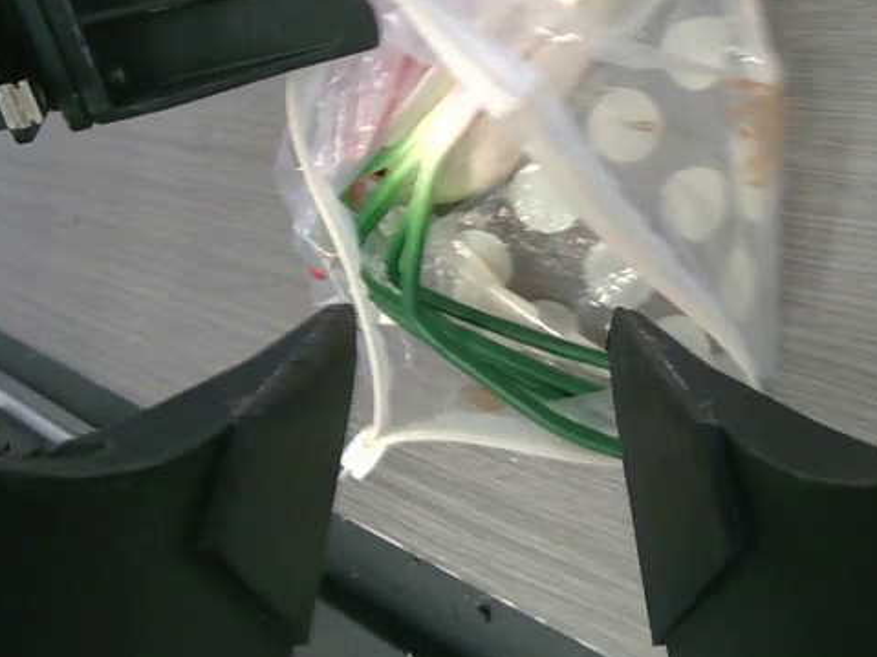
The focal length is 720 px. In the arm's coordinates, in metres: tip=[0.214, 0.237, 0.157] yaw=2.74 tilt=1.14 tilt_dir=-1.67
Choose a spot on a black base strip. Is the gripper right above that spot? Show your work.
Black base strip: at (456, 610)
Spot straight below the gripper: (694, 349)
Offset right in the image ≈ -0.110 m
Offset up in the image ≈ -0.111 m
Image right, in the arm's axes = (cos(yaw), sin(yaw)) = (cos(2.74), sin(2.74)) = (-0.920, 0.391)
Image up, in the arm's axes = (-sin(yaw), cos(yaw)) = (-0.391, -0.920)
Move = offset right × image right + offset up × image up = -0.110 × (-0.920, 0.391) + (-0.111) × (-0.391, -0.920) = (0.145, 0.059) m
Target = tip + move = (0.214, 0.237) + (0.145, 0.059) = (0.359, 0.296) m
Length of the move = √(0.145² + 0.059²) = 0.157 m
Lined up (within 0.02 m)? 0.157 ≥ 0.02, so no
